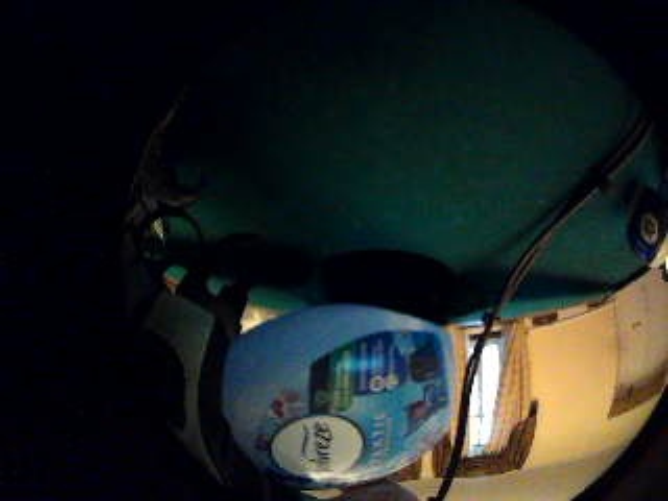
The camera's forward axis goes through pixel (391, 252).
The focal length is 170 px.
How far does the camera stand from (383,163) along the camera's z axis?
0.062 meters

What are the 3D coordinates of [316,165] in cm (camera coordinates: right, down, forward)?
(-3.2, -3.7, 6.2)

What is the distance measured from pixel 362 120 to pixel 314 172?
0.104ft

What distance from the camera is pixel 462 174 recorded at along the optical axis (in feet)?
0.206

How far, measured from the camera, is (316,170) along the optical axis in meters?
0.064

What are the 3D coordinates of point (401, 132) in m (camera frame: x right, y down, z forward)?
(0.004, -0.043, 0.051)

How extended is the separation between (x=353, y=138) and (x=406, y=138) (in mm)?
19

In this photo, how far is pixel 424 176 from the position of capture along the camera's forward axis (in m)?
0.066

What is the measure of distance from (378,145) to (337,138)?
1.6 cm

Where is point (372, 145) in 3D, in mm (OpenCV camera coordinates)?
(-7, -40, 55)

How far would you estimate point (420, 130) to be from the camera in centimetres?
4.9

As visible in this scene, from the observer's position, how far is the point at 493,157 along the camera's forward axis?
0.176 feet

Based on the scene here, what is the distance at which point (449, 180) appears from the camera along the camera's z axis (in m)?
0.066

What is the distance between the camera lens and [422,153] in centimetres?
5.7

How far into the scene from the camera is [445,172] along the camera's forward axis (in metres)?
0.063
